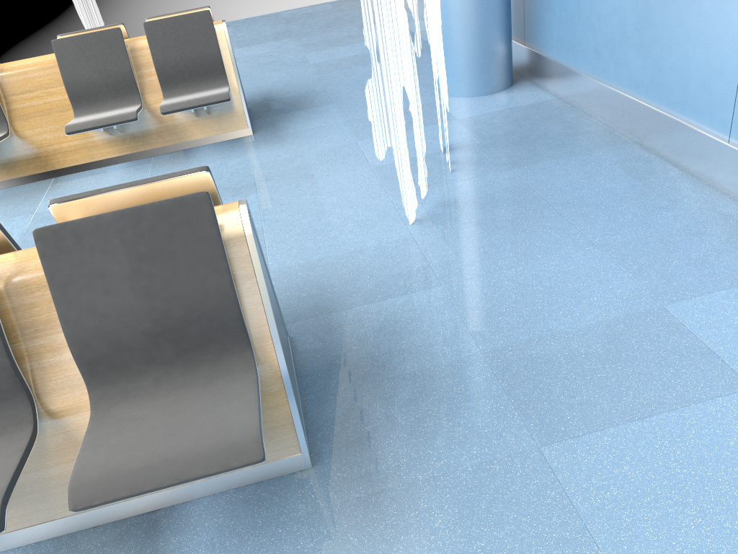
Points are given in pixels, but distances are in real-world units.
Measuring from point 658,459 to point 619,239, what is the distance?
1.29 meters

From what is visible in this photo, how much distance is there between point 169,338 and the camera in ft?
6.11

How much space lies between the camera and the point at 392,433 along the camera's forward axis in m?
2.13

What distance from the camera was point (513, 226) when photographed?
3.16 metres

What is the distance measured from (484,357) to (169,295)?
1172mm

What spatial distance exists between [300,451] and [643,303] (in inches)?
57.2

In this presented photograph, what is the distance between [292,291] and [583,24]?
2678mm

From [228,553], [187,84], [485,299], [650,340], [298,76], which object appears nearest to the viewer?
[228,553]

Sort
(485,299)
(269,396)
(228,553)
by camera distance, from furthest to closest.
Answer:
(485,299)
(269,396)
(228,553)

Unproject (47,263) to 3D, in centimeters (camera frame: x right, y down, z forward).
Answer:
(-89, -4, 177)

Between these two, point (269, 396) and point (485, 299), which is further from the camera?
point (485, 299)

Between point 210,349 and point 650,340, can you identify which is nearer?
point 210,349

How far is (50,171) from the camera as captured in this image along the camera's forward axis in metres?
4.77

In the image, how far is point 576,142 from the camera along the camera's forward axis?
3906 mm

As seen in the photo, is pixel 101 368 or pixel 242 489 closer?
pixel 101 368

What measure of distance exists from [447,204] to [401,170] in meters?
0.44

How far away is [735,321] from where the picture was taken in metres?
2.35

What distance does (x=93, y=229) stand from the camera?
177 cm

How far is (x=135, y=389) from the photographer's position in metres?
1.89

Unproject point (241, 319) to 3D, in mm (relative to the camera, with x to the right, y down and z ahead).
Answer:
(-374, 124, 1881)

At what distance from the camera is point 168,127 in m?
4.84

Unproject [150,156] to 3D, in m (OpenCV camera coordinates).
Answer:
(-1.66, -0.92, 4.85)

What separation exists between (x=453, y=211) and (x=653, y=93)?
133 cm
